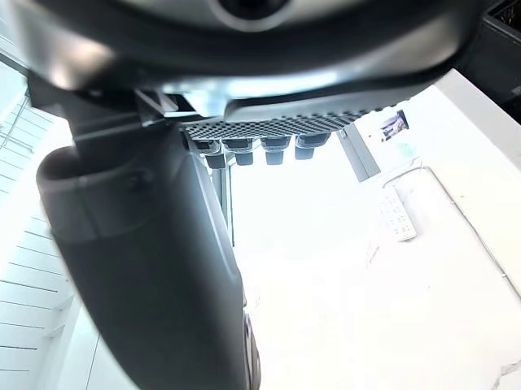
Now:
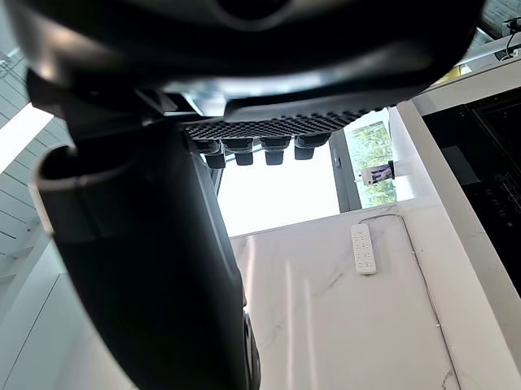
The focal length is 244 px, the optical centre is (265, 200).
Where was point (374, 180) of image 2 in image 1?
[387, 136]
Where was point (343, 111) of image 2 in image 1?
on the gripper
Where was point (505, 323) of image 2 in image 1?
out of view
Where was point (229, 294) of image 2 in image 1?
on the gripper
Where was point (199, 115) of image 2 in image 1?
on the gripper
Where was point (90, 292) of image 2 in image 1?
on the gripper
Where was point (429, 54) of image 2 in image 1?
on the gripper
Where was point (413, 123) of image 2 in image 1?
hidden
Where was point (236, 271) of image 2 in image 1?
on the gripper
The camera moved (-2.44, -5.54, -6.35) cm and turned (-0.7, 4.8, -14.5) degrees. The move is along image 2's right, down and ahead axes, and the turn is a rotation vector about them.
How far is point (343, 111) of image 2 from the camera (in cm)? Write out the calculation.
In image 1: it moves with the camera, so can't triangulate
Depth by eye ≈ 6.2 cm
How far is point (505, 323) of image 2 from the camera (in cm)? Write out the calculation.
In image 1: out of view, so can't triangulate
Depth by eye ≈ 32.4 cm
